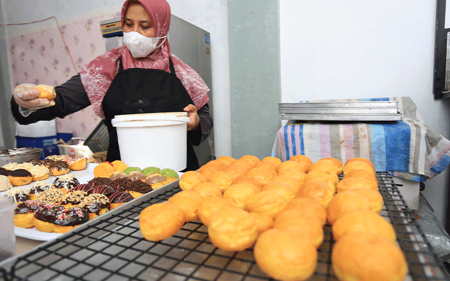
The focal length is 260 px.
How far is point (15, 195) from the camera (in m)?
0.836
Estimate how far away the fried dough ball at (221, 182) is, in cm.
76.8
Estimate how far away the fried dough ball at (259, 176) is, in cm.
79.9
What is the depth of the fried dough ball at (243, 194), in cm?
64.3
